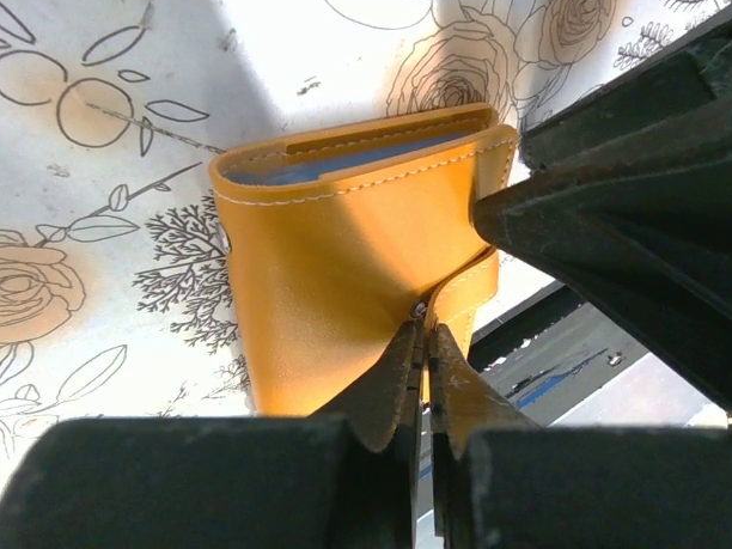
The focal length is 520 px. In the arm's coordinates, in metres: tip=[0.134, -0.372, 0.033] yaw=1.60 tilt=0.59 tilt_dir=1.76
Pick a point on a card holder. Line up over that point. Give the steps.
Card holder: at (342, 199)
Where the gripper would land: (388, 287)
Offset right in the image ~ -0.017 m
Offset up in the image ~ 0.054 m
Image right, in the arm's axes = (cos(yaw), sin(yaw)) = (cos(1.60), sin(1.60)) = (-0.029, 1.000)
Image up, in the arm's axes = (-sin(yaw), cos(yaw)) = (-1.000, -0.029)
Move = offset right * image right + offset up * image up = -0.017 * (-0.029, 1.000) + 0.054 * (-1.000, -0.029) = (-0.054, -0.019) m
Goal = tip + move = (0.134, -0.372) + (-0.054, -0.019) = (0.080, -0.391) m
Length of the move = sqrt((-0.054)**2 + (-0.019)**2) = 0.057 m
Lined up before the move (within 0.02 m)? 0.057 >= 0.02, so no
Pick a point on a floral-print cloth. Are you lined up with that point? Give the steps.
Floral-print cloth: at (110, 75)
Where the gripper would land: (388, 287)
Offset right in the image ~ -0.049 m
Offset up in the image ~ 0.080 m
Image right, in the arm's axes = (cos(yaw), sin(yaw)) = (cos(1.60), sin(1.60)) = (-0.029, 1.000)
Image up, in the arm's axes = (-sin(yaw), cos(yaw)) = (-1.000, -0.029)
Move = offset right * image right + offset up * image up = -0.049 * (-0.029, 1.000) + 0.080 * (-1.000, -0.029) = (-0.079, -0.051) m
Goal = tip + move = (0.134, -0.372) + (-0.079, -0.051) = (0.055, -0.423) m
Length of the move = sqrt((-0.079)**2 + (-0.051)**2) = 0.094 m
Lined up (within 0.02 m)? 0.094 >= 0.02, so no
